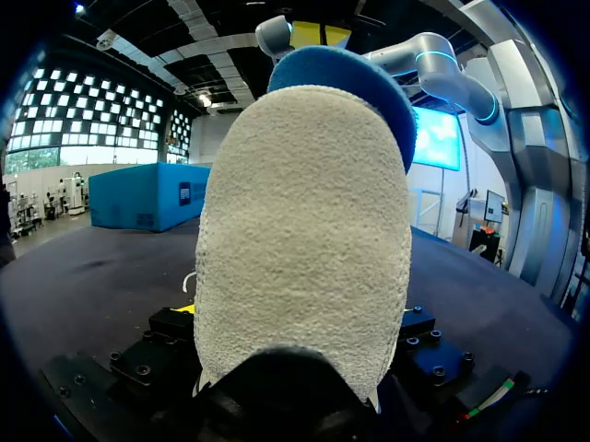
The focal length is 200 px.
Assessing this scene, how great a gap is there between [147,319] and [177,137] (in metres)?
6.71

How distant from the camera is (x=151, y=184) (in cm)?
30.2

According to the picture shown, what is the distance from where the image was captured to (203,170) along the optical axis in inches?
20.02

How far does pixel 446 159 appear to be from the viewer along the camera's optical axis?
4.771 feet

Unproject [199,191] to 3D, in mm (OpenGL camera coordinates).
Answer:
(-261, 96, -494)

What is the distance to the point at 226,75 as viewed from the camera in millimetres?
3684

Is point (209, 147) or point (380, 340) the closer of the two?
point (380, 340)

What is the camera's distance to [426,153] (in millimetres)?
1550

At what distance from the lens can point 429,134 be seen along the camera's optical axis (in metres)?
1.48

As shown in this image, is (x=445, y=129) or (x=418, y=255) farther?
(x=445, y=129)

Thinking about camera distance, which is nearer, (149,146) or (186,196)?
(186,196)

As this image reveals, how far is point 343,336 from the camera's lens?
0.138ft

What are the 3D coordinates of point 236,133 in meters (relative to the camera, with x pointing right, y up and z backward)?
(-0.017, 0.028, -0.052)

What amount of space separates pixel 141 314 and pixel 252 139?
6.29 inches

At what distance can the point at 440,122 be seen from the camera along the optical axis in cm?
138.0

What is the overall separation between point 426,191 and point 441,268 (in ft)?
10.35

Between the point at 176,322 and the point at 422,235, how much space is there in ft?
1.68

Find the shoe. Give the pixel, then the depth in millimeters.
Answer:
(303, 239), 45 millimeters
